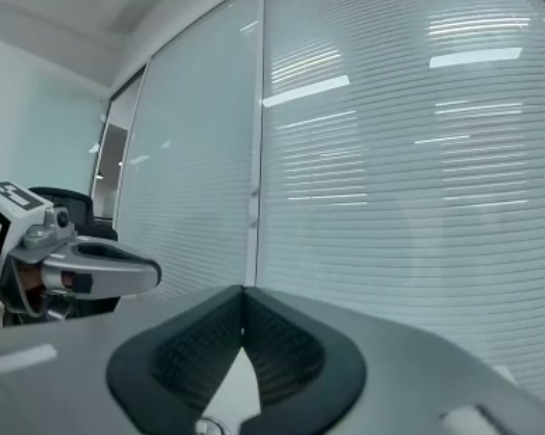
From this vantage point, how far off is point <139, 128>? 115.6 centimeters
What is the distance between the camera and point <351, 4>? 54.2 centimeters
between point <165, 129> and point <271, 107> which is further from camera Point <165, 129>
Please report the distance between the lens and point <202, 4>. 96.5 centimeters
